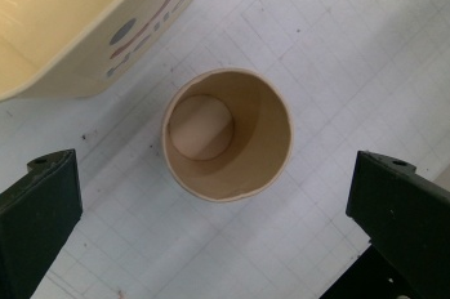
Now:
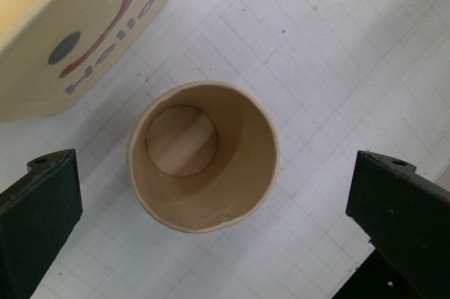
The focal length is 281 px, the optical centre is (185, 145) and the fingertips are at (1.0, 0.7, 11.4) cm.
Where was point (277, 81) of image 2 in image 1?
[291, 76]
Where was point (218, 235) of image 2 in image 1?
[230, 217]
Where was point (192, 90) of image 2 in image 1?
[218, 77]
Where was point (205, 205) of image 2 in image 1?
[224, 182]
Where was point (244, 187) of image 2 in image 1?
[260, 166]
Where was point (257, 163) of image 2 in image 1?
[272, 145]
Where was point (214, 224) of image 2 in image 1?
[233, 195]
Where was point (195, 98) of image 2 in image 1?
[217, 87]
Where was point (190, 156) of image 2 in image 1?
[208, 141]
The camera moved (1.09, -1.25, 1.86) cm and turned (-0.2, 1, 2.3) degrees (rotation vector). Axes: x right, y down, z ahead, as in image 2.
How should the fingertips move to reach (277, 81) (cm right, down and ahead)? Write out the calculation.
Match in image 1: (291, 76)
Lens distortion: small
Without the rotation = (291, 76) rotated by (0.2, -1, -2.3) degrees = (283, 71)
Shift in y = 71 - 81 = -10 px
Pixels from centre = 71 - 145 = -74 px
Depth = (focal length · move down - pixels from centre · move ahead) / shift = (281 · (-1.25) - (-74) · 1.86) / (-10) = (-351.25 - (-137.64)) / (-10) = -213.61 / (-10) = 21.4 cm
Right of the camera = (x - centre x) · depth / focal length = (277 - 185) · 21.4 / 281 = 7.0 cm
Down from the camera = (y - centre y) · depth / focal length = (81 - 145) · 21.4 / 281 = -4.9 cm
Offset = (right, down, depth) - fingertips = (7.0, -4.9, 21.4) - (1.0, 0.7, 11.4) = (6.0, -5.6, 10.0) cm
If I closed now, would that point be between the fingertips? no
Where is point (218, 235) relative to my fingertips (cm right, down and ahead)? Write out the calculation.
Match in image 1: (230, 217)
Lens distortion: small
Without the rotation = (230, 217) rotated by (0.2, -1, -2.3) degrees = (228, 214)
Shift in y = 214 - 235 = -21 px
Pixels from centre = 214 - 145 = 69 px
Depth = (focal length · move down - pixels from centre · move ahead) / shift = (281 · (-1.25) - 69 · 1.86) / (-21) = (-351.25 - 128.34) / (-21) = -479.59 / (-21) = 22.8 cm
Right of the camera = (x - centre x) · depth / focal length = (218 - 185) · 22.8 / 281 = 2.7 cm
Down from the camera = (y - centre y) · depth / focal length = (235 - 145) · 22.8 / 281 = 7.3 cm
Offset = (right, down, depth) - fingertips = (2.7, 7.3, 22.8) - (1.0, 0.7, 11.4) = (1.7, 6.6, 11.4) cm
If I closed now, would that point be between the fingertips? no
